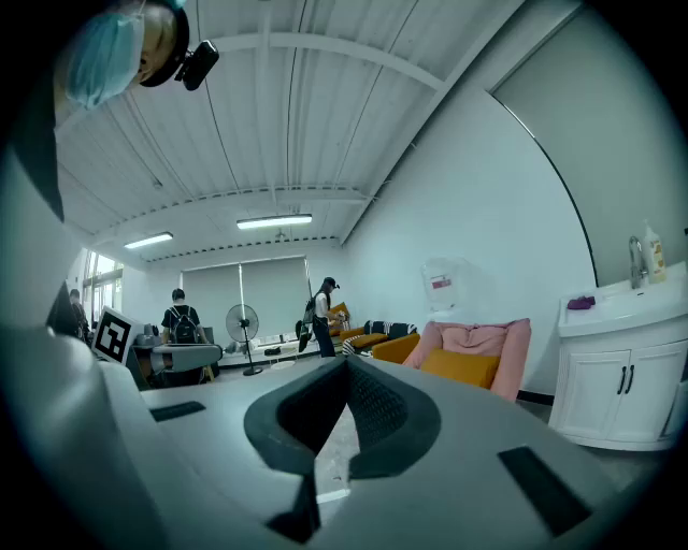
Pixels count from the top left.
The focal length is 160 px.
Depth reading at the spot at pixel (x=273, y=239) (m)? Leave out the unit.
3.77
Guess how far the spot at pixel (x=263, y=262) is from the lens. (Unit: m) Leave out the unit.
3.87
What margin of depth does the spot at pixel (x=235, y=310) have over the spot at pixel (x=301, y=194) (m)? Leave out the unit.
0.69
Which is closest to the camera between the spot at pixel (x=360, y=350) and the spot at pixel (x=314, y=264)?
spot at pixel (x=360, y=350)
